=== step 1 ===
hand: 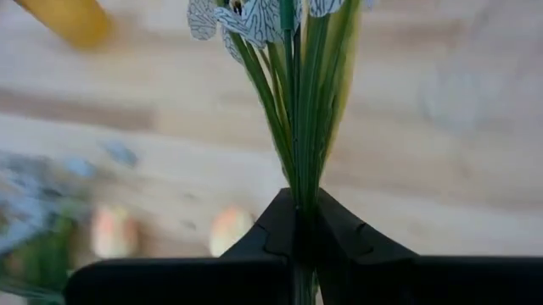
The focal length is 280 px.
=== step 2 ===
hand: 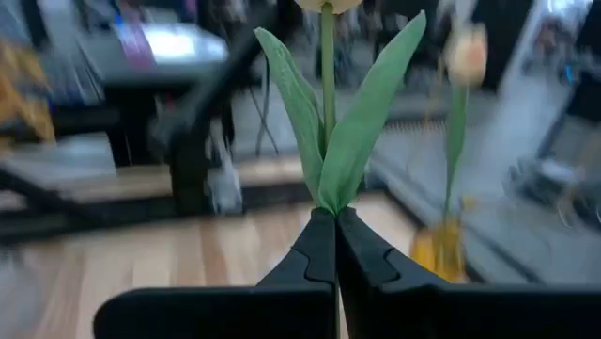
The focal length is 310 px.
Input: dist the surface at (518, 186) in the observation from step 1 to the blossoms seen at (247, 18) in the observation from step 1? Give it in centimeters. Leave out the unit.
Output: 26.6
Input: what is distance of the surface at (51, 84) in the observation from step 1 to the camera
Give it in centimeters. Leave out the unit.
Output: 36.3
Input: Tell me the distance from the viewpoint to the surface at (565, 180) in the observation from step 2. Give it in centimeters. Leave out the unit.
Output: 236.5
